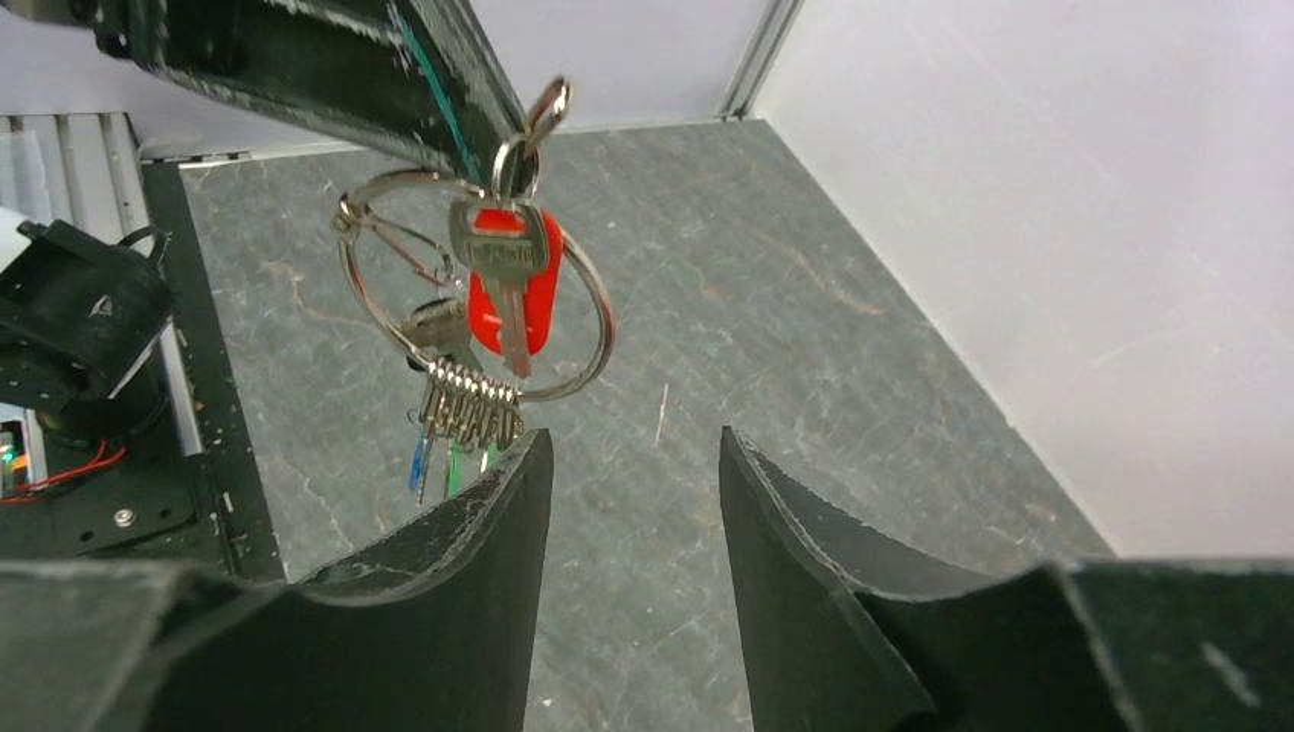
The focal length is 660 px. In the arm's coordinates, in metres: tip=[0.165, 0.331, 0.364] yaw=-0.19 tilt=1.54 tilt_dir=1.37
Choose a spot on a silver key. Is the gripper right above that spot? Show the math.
Silver key: at (505, 258)
Where the gripper would land: (477, 715)
Offset right in the picture ≈ -0.035 m (as if seen from straight overhead; perspective puts the point's pixel right of the landing spot)
Offset up in the picture ≈ 0.040 m
Picture right, in the arm's axes = (cos(yaw), sin(yaw)) = (cos(-0.19), sin(-0.19)) = (0.982, -0.189)
Picture up, in the arm's axes = (-sin(yaw), cos(yaw)) = (0.189, 0.982)
Move = offset right × picture right + offset up × picture up = -0.035 × (0.982, -0.189) + 0.040 × (0.189, 0.982) = (-0.027, 0.046) m
New position = tip + move = (0.165, 0.331) + (-0.027, 0.046) = (0.138, 0.377) m
Length of the move = √((-0.027)² + 0.046²) = 0.053 m
Lined up (within 0.02 m)? 0.053 ≥ 0.02, so no
